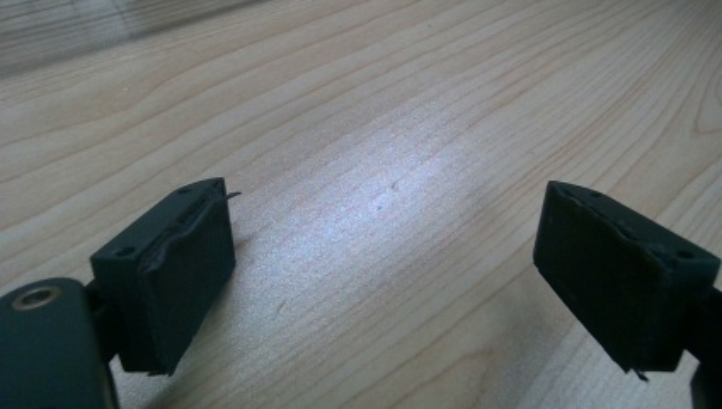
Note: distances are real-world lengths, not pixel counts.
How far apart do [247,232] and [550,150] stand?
0.368 ft

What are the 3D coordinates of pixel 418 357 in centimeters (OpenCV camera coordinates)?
(1.5, 4.0, 9.6)

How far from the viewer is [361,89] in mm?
136

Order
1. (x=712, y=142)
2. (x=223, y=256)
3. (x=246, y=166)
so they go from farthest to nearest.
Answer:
1. (x=712, y=142)
2. (x=246, y=166)
3. (x=223, y=256)

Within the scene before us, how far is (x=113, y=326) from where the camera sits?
63 mm

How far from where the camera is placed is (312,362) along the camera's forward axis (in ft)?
0.300

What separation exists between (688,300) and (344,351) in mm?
71

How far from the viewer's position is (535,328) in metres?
0.105

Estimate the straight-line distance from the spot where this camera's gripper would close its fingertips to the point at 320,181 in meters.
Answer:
0.027

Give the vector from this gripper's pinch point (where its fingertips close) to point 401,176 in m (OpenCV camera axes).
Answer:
(0.003, -0.016, 0.009)

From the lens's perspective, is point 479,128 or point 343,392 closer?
point 343,392

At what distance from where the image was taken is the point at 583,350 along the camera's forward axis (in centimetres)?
10.4

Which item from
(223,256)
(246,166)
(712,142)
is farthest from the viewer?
(712,142)

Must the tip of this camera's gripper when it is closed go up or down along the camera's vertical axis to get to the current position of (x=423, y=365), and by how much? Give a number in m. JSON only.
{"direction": "down", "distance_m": 0.035}

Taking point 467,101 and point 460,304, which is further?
point 467,101

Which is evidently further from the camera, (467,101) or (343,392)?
(467,101)

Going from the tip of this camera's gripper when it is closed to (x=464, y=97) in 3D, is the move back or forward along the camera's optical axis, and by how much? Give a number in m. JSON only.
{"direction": "forward", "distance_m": 0.030}

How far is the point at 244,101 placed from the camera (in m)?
0.125

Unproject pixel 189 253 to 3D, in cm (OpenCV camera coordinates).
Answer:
(-3.3, 1.0, 7.2)

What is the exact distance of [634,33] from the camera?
0.184 metres

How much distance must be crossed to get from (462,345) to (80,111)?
133 millimetres

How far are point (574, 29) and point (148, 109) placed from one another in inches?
7.45

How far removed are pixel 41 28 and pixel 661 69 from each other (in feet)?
0.841

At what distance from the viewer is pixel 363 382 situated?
91 millimetres

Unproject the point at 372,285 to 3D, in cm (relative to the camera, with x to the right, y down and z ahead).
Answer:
(0.4, 2.3, 10.3)

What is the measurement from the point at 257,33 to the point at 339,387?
12.6cm

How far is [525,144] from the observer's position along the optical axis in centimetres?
13.7
